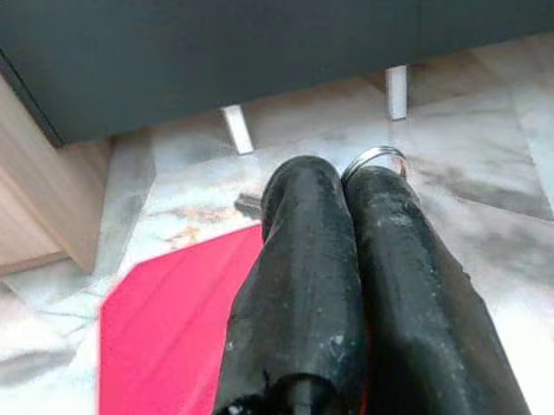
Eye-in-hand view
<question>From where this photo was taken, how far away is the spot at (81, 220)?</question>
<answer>39.6 inches</answer>
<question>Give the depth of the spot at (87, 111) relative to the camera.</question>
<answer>36.3 inches</answer>
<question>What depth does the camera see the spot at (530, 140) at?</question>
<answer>40.8 inches</answer>
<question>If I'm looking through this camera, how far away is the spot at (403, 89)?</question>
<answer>42.7 inches</answer>
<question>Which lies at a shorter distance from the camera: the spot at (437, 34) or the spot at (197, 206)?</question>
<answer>the spot at (437, 34)</answer>
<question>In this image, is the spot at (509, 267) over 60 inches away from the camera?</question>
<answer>no</answer>
